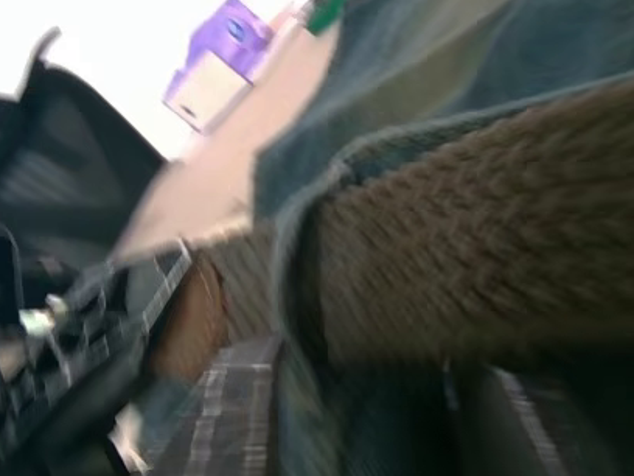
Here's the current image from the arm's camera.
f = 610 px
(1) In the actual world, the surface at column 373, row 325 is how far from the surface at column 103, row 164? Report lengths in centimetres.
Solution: Approx. 100.0 cm.
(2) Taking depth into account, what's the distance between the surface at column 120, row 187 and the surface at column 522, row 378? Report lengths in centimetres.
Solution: Approx. 103.6 cm.
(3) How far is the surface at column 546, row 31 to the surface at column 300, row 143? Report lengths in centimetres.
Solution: Approx. 18.2 cm.
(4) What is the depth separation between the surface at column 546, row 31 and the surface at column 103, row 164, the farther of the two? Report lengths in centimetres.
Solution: Approx. 80.0 cm.
